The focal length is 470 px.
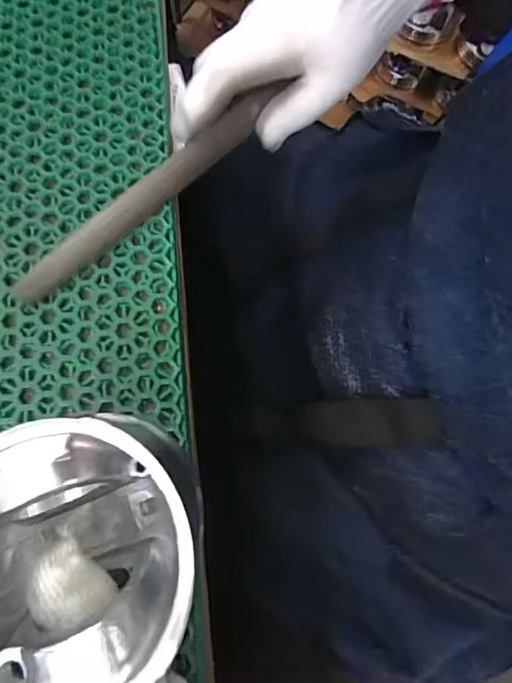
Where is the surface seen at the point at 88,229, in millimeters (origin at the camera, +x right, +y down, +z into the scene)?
(-97, -66, 255)

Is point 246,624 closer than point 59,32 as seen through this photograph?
No

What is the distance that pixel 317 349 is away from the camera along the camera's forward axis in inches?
15.42

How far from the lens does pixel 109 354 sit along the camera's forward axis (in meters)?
0.256

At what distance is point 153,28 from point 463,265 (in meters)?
0.250

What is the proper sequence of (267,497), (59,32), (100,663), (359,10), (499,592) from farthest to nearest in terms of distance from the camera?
(267,497) → (499,592) → (59,32) → (359,10) → (100,663)

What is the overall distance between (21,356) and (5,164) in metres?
0.120

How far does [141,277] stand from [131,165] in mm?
73

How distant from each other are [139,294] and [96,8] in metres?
0.208

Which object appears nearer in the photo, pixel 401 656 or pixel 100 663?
pixel 100 663

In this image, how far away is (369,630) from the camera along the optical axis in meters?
0.393

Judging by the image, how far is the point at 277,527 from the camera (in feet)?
1.497

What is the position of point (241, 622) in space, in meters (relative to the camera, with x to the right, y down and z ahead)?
(-0.016, 0.221, 0.428)

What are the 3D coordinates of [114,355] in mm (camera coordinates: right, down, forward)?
(-79, 5, 256)

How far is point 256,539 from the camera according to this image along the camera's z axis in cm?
45.6

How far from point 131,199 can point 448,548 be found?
312mm

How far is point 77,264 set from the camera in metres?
0.258

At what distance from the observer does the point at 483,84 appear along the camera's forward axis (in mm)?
221

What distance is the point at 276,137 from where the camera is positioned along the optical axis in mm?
273

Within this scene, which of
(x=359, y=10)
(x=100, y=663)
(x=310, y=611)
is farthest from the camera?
(x=310, y=611)

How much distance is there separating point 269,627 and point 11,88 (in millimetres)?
446

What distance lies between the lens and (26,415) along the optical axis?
24.8 cm
